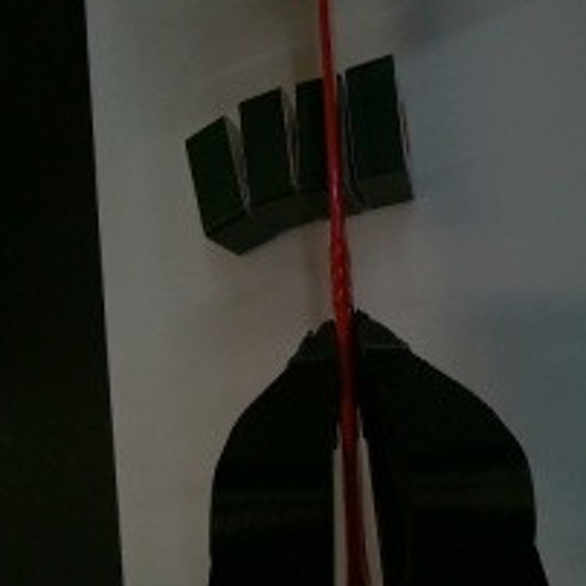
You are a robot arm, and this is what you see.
Check: the spot at (210, 175) nearer than 370 mm to camera?
Yes
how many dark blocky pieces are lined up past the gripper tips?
there are four of them in a row.
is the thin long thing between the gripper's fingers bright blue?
no, it's red, not blue.
What is the distance between the camera and the spot at (465, 477)? Report lengths in mm.
70
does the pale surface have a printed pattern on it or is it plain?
it looks plain, with just some soft shading across it.
Tell me the distance between the spot at (303, 149) and the spot at (465, 477). Report lengths in mm.
139
Give me the depth of the spot at (303, 149). Report lengths in mm.
190
